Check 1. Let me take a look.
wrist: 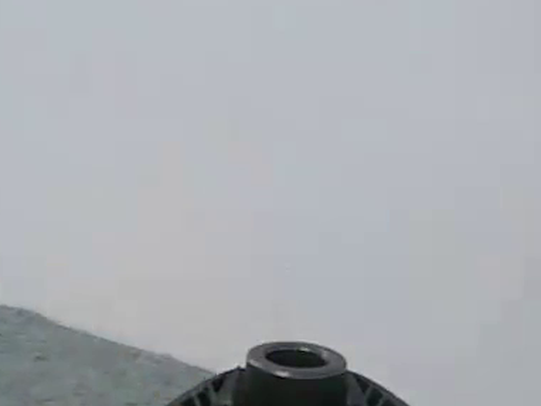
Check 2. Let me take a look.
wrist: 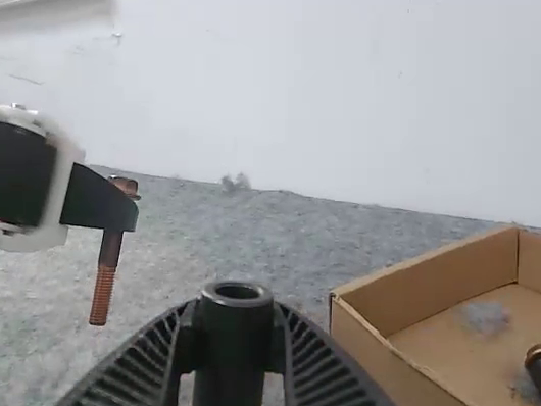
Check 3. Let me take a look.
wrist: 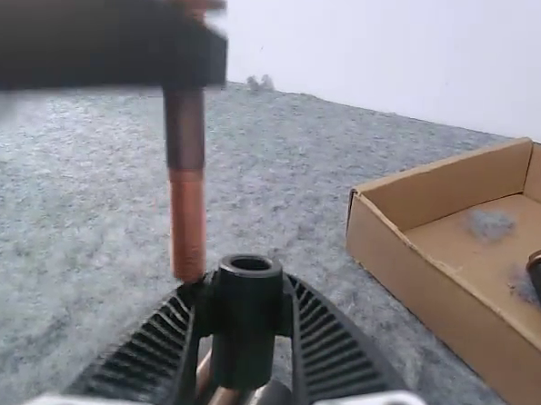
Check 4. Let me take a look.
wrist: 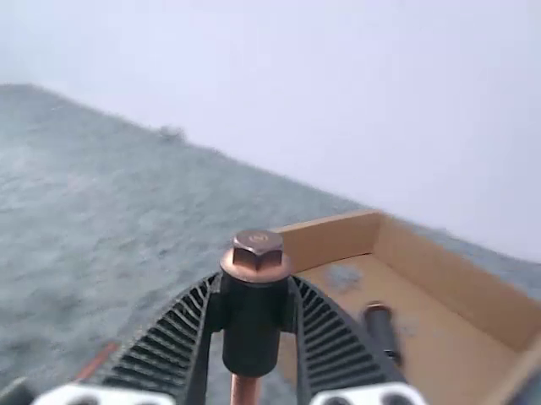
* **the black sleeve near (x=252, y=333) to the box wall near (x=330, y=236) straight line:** 18.2 cm.
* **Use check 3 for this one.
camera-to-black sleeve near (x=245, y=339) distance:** 11.1 cm.
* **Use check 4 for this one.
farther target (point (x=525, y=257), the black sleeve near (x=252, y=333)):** Point (x=525, y=257).
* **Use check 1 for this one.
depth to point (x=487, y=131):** 34.2 cm.
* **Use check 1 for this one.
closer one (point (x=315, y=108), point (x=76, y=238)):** Point (x=315, y=108).
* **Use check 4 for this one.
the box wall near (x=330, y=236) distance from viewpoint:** 28.6 cm.
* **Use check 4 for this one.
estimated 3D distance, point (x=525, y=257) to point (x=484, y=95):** 16.5 cm.
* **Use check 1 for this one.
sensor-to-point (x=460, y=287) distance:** 35.6 cm.
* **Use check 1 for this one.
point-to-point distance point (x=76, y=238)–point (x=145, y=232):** 5.1 cm.
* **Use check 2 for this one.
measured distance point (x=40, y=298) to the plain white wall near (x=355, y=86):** 31.9 cm.
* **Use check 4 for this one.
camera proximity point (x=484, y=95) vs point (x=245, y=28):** Point (x=484, y=95).
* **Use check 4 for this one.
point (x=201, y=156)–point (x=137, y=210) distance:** 16.0 cm.
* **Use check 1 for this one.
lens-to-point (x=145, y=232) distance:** 42.1 cm.
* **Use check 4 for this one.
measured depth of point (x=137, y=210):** 32.5 cm.
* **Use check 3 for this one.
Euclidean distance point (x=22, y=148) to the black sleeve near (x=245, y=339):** 34.7 cm.
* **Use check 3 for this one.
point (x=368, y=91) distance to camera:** 43.3 cm.
